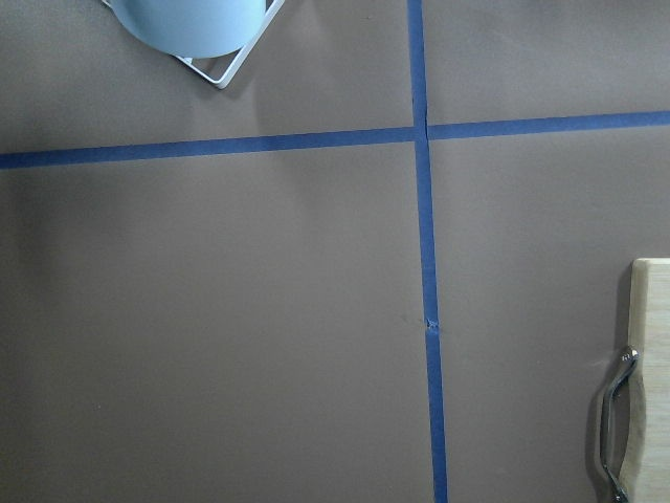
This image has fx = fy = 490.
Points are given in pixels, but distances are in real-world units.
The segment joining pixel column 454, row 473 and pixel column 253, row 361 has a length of 6.6 inches.
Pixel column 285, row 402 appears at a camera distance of 13.6 inches.
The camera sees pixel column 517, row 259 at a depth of 13.5 inches.
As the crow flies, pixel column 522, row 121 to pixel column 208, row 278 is 9.5 inches.
